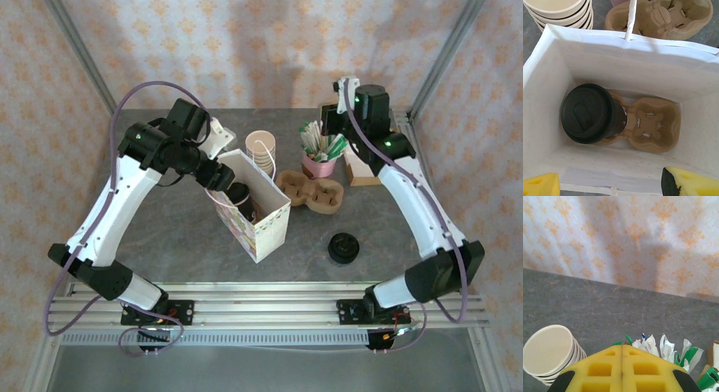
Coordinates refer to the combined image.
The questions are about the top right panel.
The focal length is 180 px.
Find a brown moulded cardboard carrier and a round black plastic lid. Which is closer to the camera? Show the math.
Brown moulded cardboard carrier: at (653, 125), depth ≈ 38.9 cm
Round black plastic lid: at (589, 114), depth ≈ 25.0 cm
Compare the depths: 25.0 < 38.9
Closer: round black plastic lid
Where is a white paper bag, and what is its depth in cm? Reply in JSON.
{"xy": [646, 68], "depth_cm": 19.9}
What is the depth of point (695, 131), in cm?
28.4
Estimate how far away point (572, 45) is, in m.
0.156
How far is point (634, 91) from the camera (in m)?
0.346
